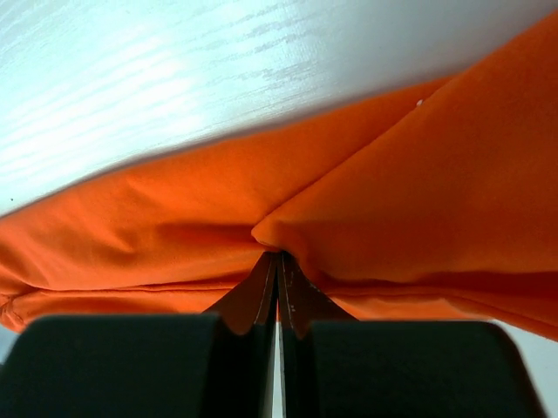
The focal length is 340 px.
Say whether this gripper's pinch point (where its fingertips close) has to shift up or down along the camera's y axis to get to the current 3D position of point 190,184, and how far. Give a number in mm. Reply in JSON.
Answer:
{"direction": "up", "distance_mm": 29}

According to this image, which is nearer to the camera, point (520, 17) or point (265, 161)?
point (520, 17)

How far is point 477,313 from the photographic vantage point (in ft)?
0.397

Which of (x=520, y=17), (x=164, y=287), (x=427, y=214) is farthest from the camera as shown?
(x=164, y=287)

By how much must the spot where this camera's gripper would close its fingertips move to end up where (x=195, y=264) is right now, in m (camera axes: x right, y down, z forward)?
(-0.039, 0.007, 0.013)

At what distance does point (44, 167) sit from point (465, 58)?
18.7 centimetres

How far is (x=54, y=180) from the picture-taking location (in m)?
0.175

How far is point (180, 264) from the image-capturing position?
165 mm

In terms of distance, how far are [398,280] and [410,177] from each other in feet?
0.154

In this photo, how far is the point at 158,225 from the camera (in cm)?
15.8

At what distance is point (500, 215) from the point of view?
4.00 inches

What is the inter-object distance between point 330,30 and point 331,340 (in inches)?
3.27

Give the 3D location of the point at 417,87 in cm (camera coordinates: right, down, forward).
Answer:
(3.7, -3.4, 9.2)

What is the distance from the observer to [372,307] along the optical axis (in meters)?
0.140

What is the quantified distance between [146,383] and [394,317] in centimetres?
12.7

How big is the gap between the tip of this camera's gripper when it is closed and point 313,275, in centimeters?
1.8

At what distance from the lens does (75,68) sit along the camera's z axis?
0.399ft

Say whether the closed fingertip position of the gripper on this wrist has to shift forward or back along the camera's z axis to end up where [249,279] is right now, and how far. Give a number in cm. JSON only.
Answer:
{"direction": "back", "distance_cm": 4.6}

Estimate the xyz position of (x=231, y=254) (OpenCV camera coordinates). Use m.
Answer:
(-0.022, 0.018, 0.151)

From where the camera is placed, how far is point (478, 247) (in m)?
0.110

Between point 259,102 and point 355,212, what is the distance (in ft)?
0.159

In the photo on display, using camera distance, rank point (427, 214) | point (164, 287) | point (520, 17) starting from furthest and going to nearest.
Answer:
1. point (164, 287)
2. point (427, 214)
3. point (520, 17)

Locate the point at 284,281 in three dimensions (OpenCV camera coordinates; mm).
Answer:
(1, 20, 102)

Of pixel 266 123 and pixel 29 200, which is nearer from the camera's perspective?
pixel 266 123

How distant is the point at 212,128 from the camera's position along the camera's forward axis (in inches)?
4.80

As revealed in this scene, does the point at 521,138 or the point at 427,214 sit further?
the point at 427,214

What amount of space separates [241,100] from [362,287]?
8.8 cm
